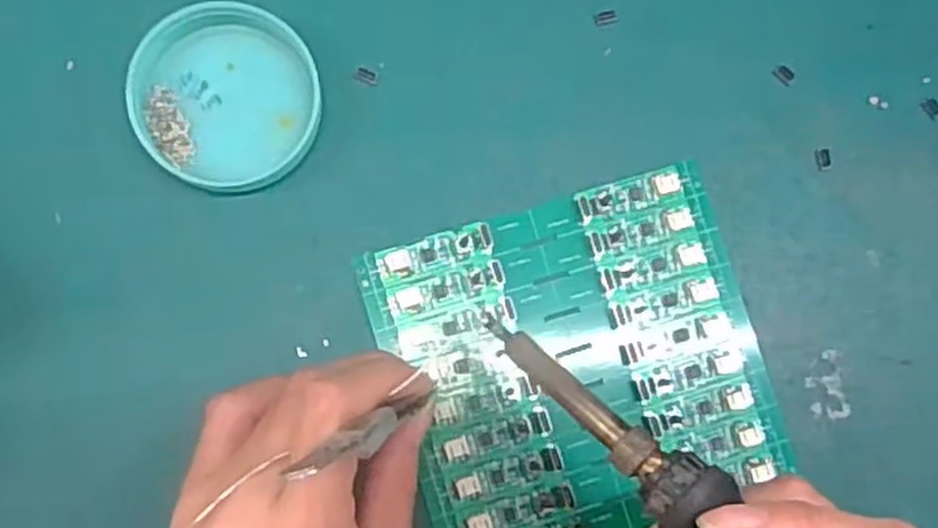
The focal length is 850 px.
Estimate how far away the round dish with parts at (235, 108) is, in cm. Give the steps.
Opposite edges: (124, 96), (322, 96)
Real span ≈ 7.0 cm
Apparent span = 322 - 124 = 198 px
Depth = focal length * real span / apparent span = 850 * 7.0 / 198 = 30.1 cm
